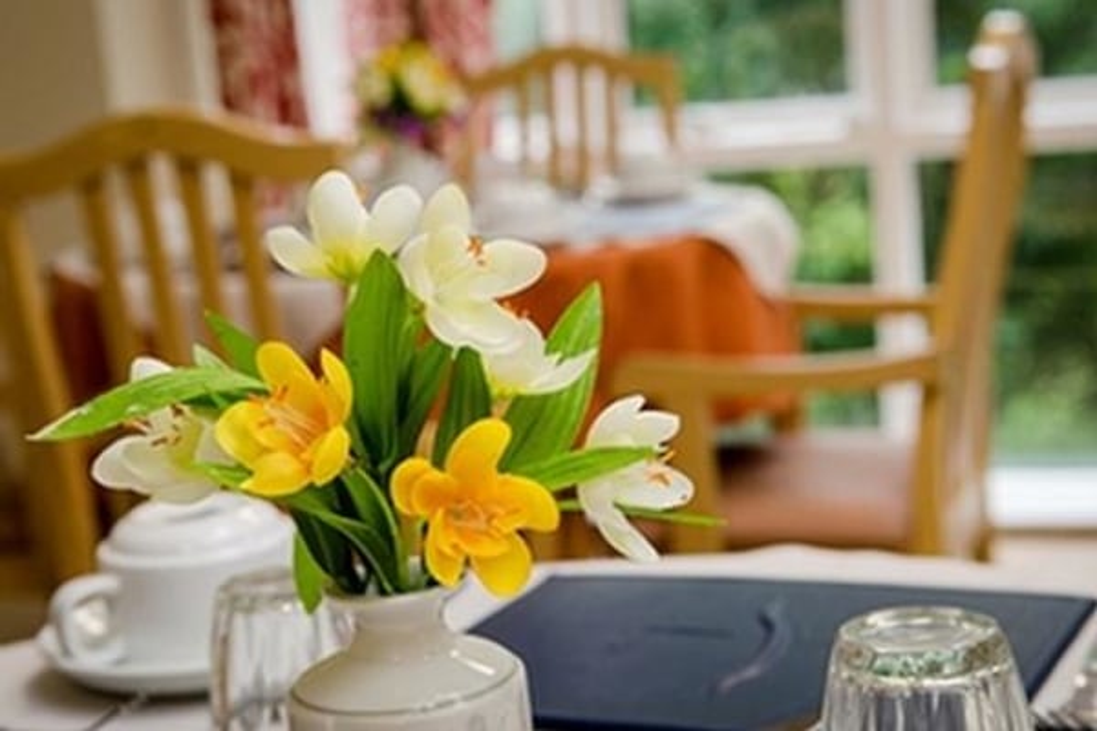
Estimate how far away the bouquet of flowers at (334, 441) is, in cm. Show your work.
Edge pixels: (29, 437), (673, 437)
Real span ≈ 22.8 cm
Apparent span = 673 - 29 = 644 px
Focal length ≈ 2680 px
Distance = focal length * real span / apparent span = 2680 * 22.8 / 644 = 94.9 cm
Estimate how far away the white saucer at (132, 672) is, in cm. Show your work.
Edge pixels: (36, 643), (208, 684)
Real span ≈ 8.2 cm
Apparent span = sqrt((208 - 36)^2 + (684 - 643)^2) = 177 px
Distance = focal length * real span / apparent span = 2680 * 8.2 / 177 = 124.2 cm
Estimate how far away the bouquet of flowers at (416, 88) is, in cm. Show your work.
Edge pixels: (354, 94), (465, 94)
Real span ≈ 11.8 cm
Apparent span = 465 - 354 = 111 px
Distance = focal length * real span / apparent span = 2680 * 11.8 / 111 = 284.9 cm
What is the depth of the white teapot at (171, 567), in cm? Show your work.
Edge pixels: (240, 494), (90, 664)
Real span ≈ 10.7 cm
Apparent span = sqrt((240 - 90)^2 + (664 - 494)^2) = 227 px
Distance = focal length * real span / apparent span = 2680 * 10.7 / 227 = 126.3 cm
